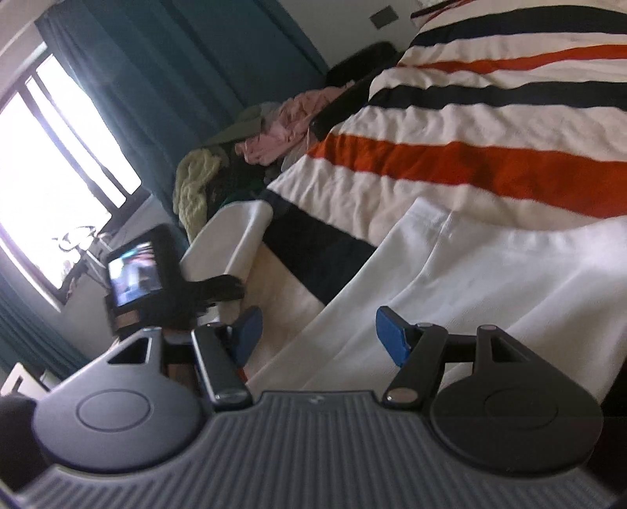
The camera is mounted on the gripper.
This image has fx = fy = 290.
* **point 211,242 camera range:** 51.2 cm
* **nearer item, point 270,355 vs point 397,146:** Point 270,355
* **point 404,264 depth estimate:** 25.8 cm
* **farther one between point 127,151 and point 147,396:** Point 127,151
* **point 216,177 z distance from camera:** 130.9 cm
* **point 216,177 to point 270,355 straight line:** 119.6 cm
